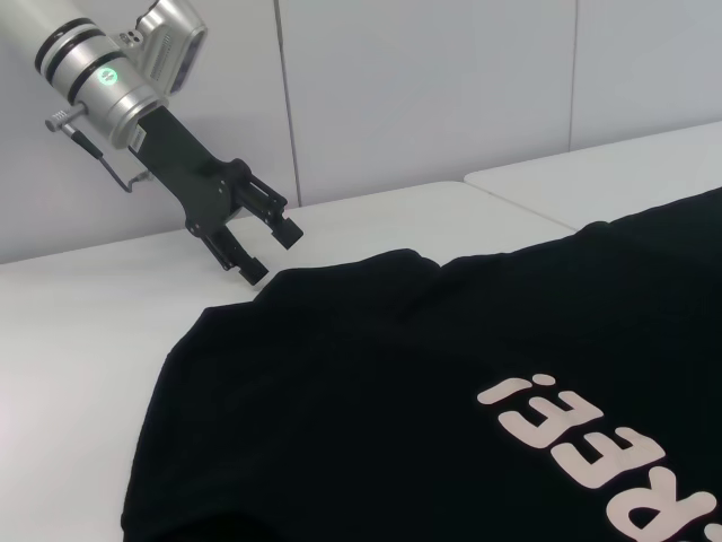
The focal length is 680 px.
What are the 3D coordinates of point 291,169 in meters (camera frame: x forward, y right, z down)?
(0.812, -0.091, -0.122)

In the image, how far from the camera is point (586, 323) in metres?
0.494

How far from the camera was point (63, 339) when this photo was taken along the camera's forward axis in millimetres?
540

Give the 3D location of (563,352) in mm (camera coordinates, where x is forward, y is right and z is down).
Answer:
(458, 130, 53)

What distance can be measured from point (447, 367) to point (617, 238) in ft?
0.901

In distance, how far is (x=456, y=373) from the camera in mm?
444

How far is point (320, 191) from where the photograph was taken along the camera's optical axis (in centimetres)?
83.6

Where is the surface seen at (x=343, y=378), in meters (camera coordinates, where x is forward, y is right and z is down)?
(0.444, -0.016, 0.069)

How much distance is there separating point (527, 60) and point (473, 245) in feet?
1.122

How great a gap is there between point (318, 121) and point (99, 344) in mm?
389

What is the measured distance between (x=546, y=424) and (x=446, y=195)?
0.456m

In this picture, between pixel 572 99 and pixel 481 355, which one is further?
pixel 572 99

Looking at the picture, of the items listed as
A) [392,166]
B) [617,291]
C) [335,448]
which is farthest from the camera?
[392,166]

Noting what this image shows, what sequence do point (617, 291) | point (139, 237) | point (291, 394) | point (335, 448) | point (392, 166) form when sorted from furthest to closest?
point (392, 166), point (139, 237), point (617, 291), point (291, 394), point (335, 448)

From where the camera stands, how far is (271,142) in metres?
0.790

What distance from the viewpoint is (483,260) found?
23.74 inches

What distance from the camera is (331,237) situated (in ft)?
2.327

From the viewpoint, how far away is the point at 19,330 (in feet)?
1.838

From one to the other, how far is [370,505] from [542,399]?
131 mm

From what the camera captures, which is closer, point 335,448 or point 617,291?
point 335,448

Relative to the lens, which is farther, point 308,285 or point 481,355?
point 308,285

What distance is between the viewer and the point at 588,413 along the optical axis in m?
0.394

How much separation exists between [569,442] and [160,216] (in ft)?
1.803
